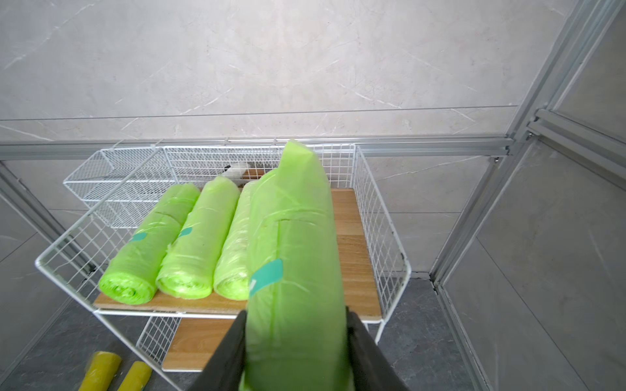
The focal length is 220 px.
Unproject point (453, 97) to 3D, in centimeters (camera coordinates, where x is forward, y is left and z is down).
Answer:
(40.4, -28.2, -17.0)

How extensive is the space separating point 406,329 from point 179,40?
78.1 centimetres

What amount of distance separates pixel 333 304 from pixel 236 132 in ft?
1.46

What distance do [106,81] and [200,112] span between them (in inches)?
7.03

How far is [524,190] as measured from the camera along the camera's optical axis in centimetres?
43.3

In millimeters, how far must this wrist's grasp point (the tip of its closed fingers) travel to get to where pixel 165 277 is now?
168

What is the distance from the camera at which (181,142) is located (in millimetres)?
476

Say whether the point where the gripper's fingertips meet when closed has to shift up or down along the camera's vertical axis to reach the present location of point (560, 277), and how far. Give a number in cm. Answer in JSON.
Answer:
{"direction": "down", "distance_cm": 7.8}

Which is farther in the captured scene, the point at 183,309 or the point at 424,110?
the point at 424,110

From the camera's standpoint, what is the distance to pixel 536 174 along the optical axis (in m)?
0.41

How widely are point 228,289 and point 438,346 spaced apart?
1.953 ft

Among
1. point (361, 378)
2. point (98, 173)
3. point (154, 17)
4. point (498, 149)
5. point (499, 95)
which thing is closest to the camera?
point (361, 378)

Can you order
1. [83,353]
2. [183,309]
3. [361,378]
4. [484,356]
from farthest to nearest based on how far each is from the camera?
[83,353] > [484,356] > [183,309] > [361,378]

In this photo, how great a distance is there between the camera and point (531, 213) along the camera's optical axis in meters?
0.42

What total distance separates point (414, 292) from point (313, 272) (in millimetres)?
698

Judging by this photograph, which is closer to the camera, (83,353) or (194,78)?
(194,78)

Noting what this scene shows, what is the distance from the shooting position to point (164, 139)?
486mm

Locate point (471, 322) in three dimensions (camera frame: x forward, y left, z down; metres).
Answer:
(0.564, -0.439, 0.304)

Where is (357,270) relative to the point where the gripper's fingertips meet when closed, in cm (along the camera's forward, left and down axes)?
(14.5, -6.0, 2.6)

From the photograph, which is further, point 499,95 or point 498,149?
point 498,149

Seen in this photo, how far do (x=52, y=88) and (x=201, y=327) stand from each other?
52.6cm

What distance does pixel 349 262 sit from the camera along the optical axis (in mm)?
249

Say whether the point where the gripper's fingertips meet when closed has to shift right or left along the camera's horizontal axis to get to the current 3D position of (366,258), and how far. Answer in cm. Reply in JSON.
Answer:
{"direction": "right", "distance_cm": 7.5}

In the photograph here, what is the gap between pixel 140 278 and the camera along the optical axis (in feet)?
0.65

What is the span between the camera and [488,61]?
366 millimetres

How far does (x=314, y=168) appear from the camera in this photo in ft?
0.42

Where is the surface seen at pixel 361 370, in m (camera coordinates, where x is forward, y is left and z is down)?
(0.069, -0.019, 0.051)
